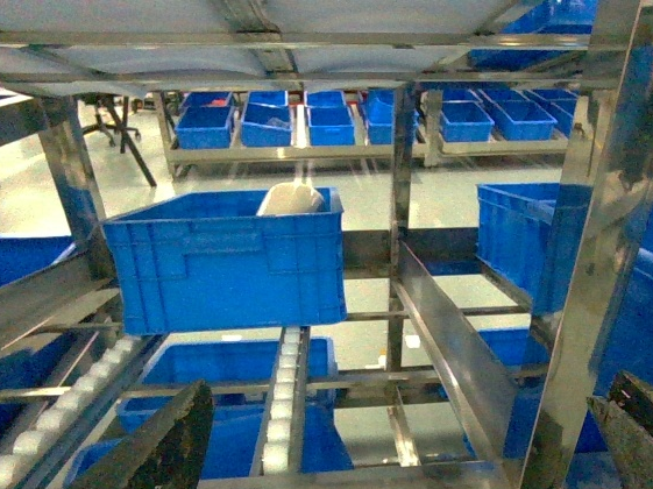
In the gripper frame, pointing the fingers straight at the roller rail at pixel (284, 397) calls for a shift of 4 inches left and 12 inches down.
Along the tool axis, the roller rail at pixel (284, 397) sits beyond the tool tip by 13 inches.
